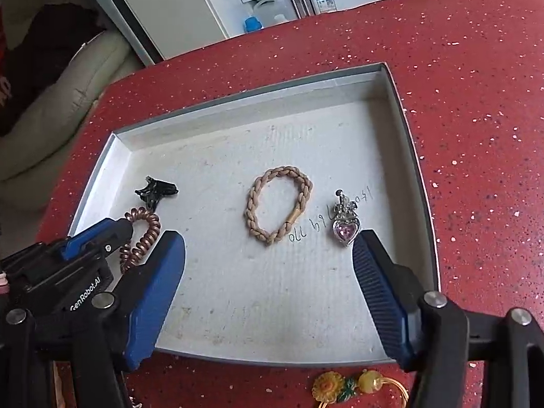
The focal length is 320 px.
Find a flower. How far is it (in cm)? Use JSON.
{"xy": [356, 406], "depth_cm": 13.1}
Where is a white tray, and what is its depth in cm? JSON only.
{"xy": [422, 195], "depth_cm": 16.2}
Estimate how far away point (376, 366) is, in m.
0.143
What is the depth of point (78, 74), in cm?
84.0
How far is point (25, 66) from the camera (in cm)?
94.2
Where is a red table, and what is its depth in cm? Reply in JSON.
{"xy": [535, 165], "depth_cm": 16.9}
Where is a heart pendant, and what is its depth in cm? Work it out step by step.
Position in the image: (346, 225)
Opposite edges: (343, 245), (348, 198)
Span in the image = sqrt((348 - 343)^2 + (245 - 198)^2) = 47 px
True span ≈ 3.1 cm
Depth = focal length * true span / span in the image = 320 * 3.1 / 47 = 21.1 cm
